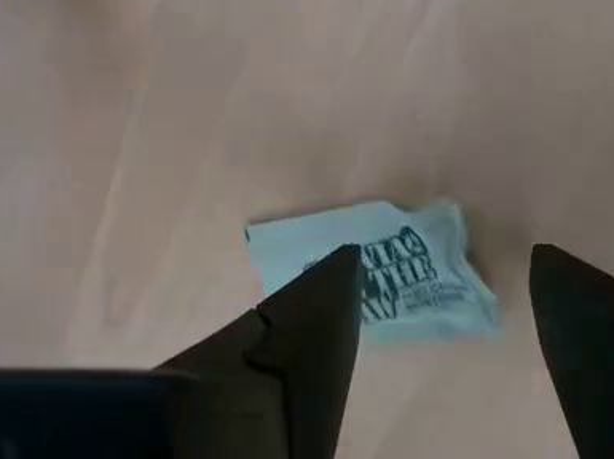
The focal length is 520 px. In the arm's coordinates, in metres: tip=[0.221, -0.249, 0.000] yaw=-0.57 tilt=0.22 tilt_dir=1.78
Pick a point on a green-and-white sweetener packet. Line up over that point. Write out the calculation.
Green-and-white sweetener packet: at (402, 286)
Spot straight below the gripper: (433, 252)
Error right in the image ≈ -0.008 m
Error up in the image ≈ -0.008 m
Image right, in the arm's axes = (cos(yaw), sin(yaw)) = (cos(-0.57), sin(-0.57)) = (0.842, -0.540)
Image up, in the arm's axes = (-sin(yaw), cos(yaw)) = (0.540, 0.842)
Move = error right × image right + error up × image up = -0.008 × (0.842, -0.540) + (-0.008) × (0.540, 0.842) = (-0.011, -0.002) m
New position = tip + move = (0.221, -0.249) + (-0.011, -0.002) = (0.210, -0.251) m
Length of the move = √((-0.011)² + (-0.002)²) = 0.011 m
Lined up before moving (within 0.02 m)? 0.011 < 0.02, so yes
